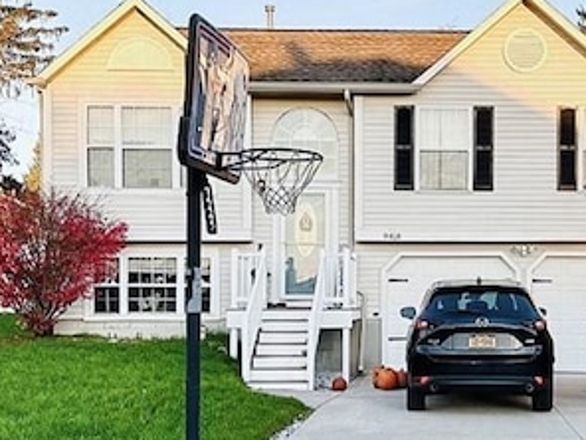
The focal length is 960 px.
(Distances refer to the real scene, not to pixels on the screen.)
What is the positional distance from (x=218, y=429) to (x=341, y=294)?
692 centimetres

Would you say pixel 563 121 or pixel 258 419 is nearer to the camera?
pixel 258 419

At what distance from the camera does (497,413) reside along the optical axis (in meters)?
11.9

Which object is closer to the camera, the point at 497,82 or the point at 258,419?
the point at 258,419

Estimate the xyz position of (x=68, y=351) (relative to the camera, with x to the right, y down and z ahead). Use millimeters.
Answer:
(-3669, 2184, 16380)

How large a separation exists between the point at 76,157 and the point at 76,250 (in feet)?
7.59

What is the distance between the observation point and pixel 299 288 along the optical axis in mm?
18674

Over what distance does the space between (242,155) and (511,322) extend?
6.56 meters

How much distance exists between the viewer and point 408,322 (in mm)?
17647

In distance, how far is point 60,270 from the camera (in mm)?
17837

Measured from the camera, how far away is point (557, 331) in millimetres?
17351

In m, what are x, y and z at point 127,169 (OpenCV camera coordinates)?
(-3.13, -0.96, 19.01)

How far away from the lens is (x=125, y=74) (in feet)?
62.3

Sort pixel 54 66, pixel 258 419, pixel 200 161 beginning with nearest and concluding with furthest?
pixel 200 161
pixel 258 419
pixel 54 66

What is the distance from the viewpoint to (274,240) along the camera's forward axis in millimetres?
18043

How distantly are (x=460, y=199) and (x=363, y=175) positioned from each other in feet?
6.13

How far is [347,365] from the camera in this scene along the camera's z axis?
15.5m

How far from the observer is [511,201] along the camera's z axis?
17.6 metres

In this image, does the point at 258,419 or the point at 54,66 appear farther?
the point at 54,66

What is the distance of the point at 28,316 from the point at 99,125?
3828 mm

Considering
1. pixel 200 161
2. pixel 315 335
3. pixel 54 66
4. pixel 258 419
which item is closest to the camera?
pixel 200 161

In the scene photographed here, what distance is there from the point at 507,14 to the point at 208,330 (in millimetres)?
8274

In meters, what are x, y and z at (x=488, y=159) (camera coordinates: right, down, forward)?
(3.65, -1.14, 17.70)
